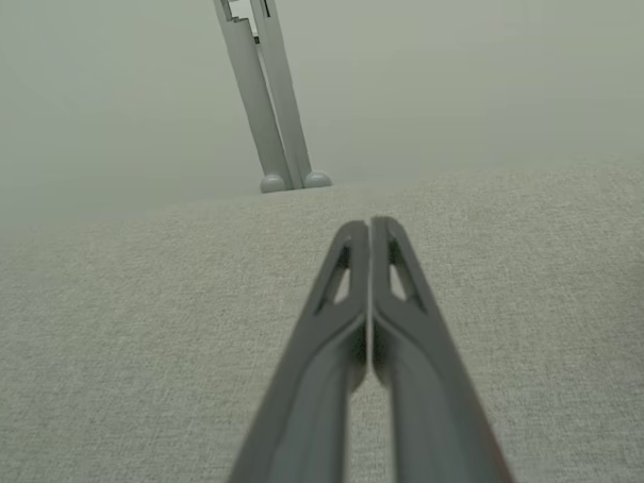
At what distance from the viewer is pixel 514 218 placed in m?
0.35

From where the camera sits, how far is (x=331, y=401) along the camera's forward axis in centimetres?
7.1

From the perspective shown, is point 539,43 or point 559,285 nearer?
point 559,285

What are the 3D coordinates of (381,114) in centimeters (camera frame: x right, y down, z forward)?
(8.5, -18.0, 72.7)

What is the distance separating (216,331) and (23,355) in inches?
4.73

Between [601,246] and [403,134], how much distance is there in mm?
460

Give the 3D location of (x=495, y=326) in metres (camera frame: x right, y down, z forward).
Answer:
(0.090, 0.044, 0.273)

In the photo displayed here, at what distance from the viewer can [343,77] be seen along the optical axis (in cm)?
70.5

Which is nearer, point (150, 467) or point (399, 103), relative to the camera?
point (150, 467)

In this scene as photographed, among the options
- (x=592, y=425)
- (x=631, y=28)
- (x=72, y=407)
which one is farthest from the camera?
(x=631, y=28)

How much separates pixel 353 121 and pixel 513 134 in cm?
22.8

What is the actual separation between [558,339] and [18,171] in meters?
0.87

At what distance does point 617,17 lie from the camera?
2.032 ft

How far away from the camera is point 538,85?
0.68 meters

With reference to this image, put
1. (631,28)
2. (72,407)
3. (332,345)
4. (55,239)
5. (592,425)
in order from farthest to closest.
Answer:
(631,28)
(55,239)
(72,407)
(592,425)
(332,345)

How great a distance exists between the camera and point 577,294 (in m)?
0.28

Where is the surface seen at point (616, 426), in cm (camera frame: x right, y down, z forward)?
(12.2, 7.7, 21.7)

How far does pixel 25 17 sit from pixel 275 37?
35.5cm

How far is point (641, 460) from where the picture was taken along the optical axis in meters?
0.20

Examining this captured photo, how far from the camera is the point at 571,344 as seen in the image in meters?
0.26

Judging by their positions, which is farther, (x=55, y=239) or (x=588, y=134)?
(x=588, y=134)

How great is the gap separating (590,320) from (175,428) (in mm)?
211

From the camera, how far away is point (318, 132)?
754 millimetres
